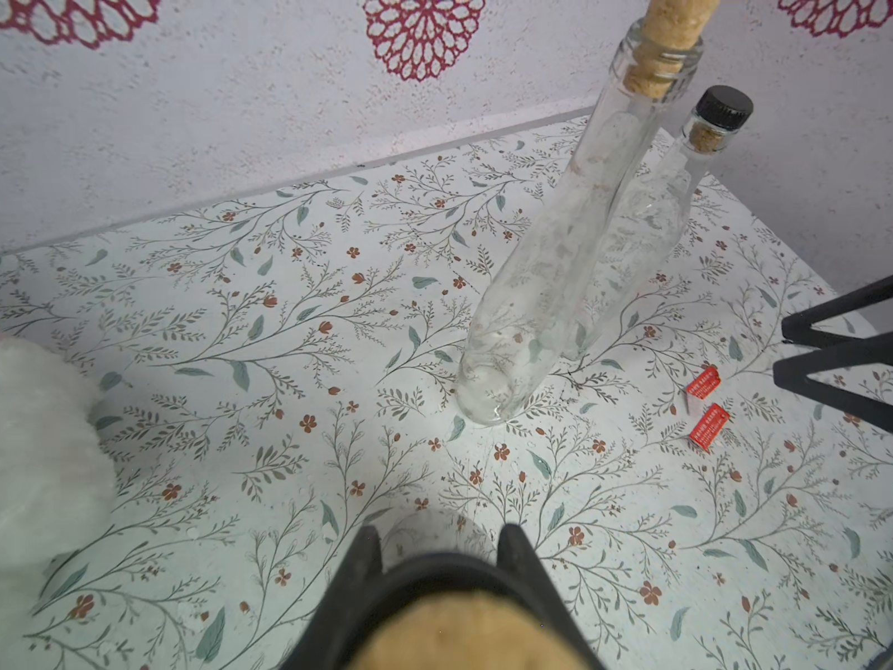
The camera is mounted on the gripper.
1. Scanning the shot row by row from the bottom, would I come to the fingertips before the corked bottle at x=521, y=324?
Yes.
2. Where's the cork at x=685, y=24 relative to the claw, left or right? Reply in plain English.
The cork at x=685, y=24 lies to the gripper's right.
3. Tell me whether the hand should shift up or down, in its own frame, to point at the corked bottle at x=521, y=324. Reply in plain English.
To aim directly at the corked bottle at x=521, y=324, the end effector must shift, in its own frame, down.
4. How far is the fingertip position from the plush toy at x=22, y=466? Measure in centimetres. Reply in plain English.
The distance separating the plush toy at x=22, y=466 from the fingertips is 29.6 centimetres.
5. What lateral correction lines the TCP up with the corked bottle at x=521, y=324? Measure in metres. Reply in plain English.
Seen from the wrist camera, the corked bottle at x=521, y=324 is offset from the fingertips by 0.051 metres to the right.
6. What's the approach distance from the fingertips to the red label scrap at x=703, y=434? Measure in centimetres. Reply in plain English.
In the pointing direction, the distance still to close between the jaws and the red label scrap at x=703, y=434 is 24.9 centimetres.
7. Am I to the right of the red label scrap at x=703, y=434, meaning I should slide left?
no
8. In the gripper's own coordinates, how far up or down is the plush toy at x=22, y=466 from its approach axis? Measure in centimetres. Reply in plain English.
For the arm to point straight at the plush toy at x=22, y=466, its up/down shift in the gripper frame is 8.7 centimetres down.
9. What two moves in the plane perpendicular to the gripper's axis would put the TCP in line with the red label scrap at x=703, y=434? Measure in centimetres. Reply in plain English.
The sideways and vertical offset from the gripper's axis to the red label scrap at x=703, y=434 is 27.8 centimetres to the right and 18.6 centimetres down.
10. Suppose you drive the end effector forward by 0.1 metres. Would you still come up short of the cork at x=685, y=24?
no
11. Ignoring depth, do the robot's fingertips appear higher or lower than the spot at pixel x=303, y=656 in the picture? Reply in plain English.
In the picture, the robot's fingertips appear higher than the spot at pixel x=303, y=656.
